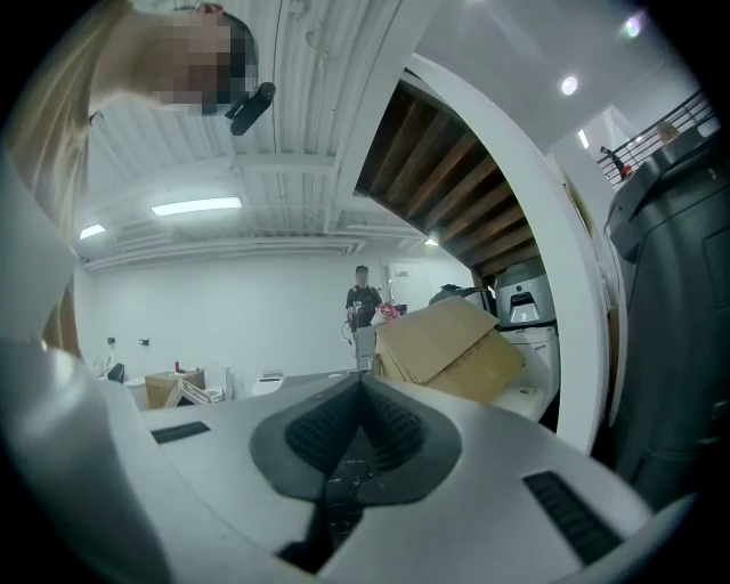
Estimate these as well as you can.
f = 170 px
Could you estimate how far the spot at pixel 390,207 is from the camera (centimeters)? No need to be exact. Depth: 202cm.
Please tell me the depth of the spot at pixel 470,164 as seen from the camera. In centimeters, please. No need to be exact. 123cm, roughly.
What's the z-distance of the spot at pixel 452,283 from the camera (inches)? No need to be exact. Close to 153in.
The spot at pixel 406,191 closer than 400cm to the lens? yes
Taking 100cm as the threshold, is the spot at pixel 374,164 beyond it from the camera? yes
